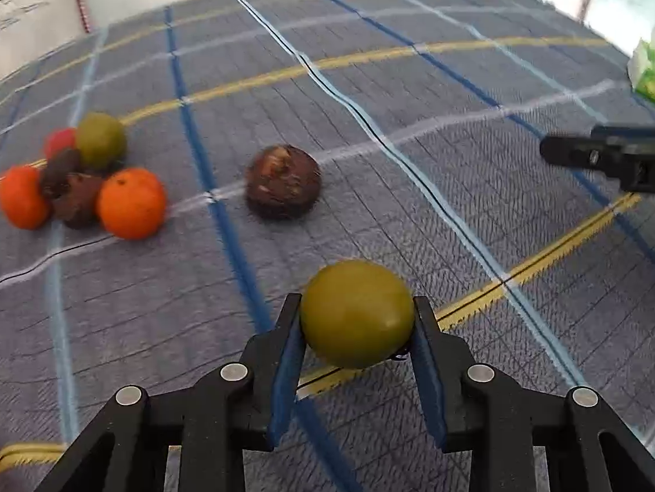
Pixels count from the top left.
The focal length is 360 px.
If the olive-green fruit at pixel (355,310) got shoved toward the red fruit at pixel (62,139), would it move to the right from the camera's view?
no

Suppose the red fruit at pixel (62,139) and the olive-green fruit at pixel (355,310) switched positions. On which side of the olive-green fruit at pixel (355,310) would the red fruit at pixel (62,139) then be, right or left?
right

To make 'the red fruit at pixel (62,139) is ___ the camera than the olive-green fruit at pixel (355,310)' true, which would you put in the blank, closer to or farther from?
farther from

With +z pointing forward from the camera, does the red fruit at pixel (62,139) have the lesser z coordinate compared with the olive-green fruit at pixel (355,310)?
no

